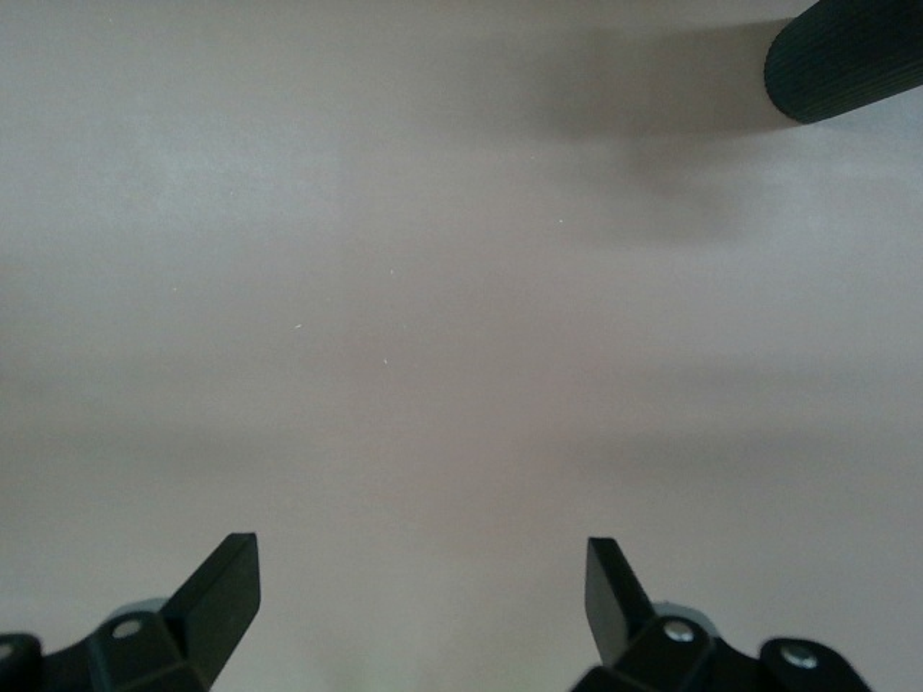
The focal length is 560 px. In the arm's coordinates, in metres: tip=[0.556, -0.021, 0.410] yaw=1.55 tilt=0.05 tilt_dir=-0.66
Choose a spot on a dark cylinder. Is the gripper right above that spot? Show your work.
Dark cylinder: pixel (851, 54)
Going straight down, the gripper lands at: (461, 345)
Gap right in the image ≈ 0.278 m
Gap up in the image ≈ 0.226 m
Image right, in the arm's axes = (cos(yaw), sin(yaw)) = (cos(1.55), sin(1.55)) = (0.021, 1.000)
Image up, in the arm's axes = (-sin(yaw), cos(yaw)) = (-1.000, 0.021)
Move = gap right · image right + gap up · image up = 0.278 · (0.021, 1.000) + 0.226 · (-1.000, 0.021) = (-0.220, 0.283) m
Target = tip + move = (0.556, -0.021) + (-0.220, 0.283) = (0.336, 0.262) m
Length of the move = √((-0.220)² + 0.283²) = 0.358 m
Lined up (within 0.02 m)? 0.358 ≥ 0.02, so no
